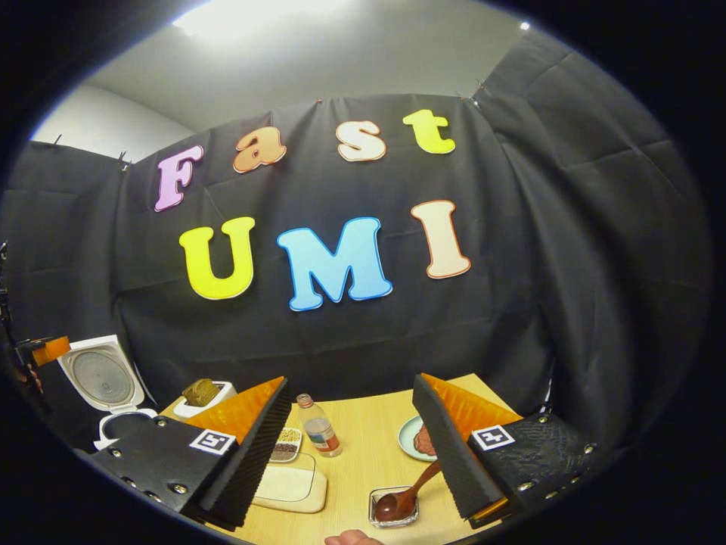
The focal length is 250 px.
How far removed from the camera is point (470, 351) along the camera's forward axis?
762 millimetres

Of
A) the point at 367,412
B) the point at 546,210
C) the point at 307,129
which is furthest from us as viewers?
the point at 307,129

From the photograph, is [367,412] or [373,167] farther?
[373,167]

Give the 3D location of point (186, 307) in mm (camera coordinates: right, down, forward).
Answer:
(-672, 150, 747)

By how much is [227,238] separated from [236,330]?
1.254 ft

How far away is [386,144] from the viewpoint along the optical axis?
84.4 cm

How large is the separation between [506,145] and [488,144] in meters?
0.09

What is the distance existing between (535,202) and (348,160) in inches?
29.23

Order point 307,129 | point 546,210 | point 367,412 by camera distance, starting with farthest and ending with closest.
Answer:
point 307,129
point 546,210
point 367,412

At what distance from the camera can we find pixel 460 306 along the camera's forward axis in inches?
30.78

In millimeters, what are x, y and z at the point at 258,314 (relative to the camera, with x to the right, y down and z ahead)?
(-363, 165, 783)

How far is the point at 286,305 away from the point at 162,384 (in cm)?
73.3

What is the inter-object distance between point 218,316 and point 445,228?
0.89 meters

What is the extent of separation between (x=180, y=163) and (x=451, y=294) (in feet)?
4.20

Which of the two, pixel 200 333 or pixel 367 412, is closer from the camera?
pixel 367 412

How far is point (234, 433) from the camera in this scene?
0.227 ft

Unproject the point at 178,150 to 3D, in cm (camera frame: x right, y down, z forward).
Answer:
(-84.6, -66.0, 74.9)

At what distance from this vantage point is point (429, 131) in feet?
2.82

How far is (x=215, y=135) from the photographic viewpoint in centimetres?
78.5

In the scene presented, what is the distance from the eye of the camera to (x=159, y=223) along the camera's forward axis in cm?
72.6

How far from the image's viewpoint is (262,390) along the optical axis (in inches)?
4.59

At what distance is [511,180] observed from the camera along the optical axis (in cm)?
80.4
